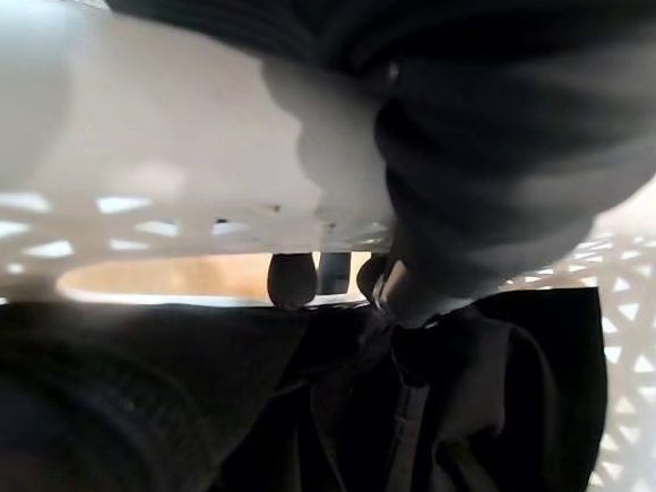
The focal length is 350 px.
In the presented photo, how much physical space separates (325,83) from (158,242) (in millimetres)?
57

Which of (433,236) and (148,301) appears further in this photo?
(148,301)

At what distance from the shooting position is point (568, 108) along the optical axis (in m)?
0.044

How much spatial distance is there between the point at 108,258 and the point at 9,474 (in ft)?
0.159

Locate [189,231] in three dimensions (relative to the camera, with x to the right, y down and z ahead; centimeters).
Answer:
(-3.3, -0.3, 8.5)

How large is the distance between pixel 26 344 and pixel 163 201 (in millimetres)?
53

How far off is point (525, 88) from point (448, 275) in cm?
4.3

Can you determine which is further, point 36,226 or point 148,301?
point 148,301

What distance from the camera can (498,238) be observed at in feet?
0.208

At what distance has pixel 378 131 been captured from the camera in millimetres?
63

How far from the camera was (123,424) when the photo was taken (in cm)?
8.3

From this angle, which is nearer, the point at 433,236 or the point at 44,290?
the point at 433,236

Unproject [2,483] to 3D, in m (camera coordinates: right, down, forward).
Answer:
(-0.059, 0.043, 0.061)

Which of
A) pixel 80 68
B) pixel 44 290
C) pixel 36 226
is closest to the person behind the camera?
pixel 80 68

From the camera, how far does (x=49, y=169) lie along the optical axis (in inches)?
2.12

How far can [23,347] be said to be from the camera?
0.267ft

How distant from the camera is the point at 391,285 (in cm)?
10.1

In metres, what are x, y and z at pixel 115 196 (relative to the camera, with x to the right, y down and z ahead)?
(-0.038, -0.009, 0.064)

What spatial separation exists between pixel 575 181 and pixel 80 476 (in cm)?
10.9

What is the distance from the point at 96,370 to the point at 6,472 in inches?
1.01

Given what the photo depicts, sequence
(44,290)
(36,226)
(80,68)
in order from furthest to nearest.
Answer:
(44,290) → (36,226) → (80,68)

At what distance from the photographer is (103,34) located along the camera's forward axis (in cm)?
4.7

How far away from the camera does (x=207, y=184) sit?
0.220 ft
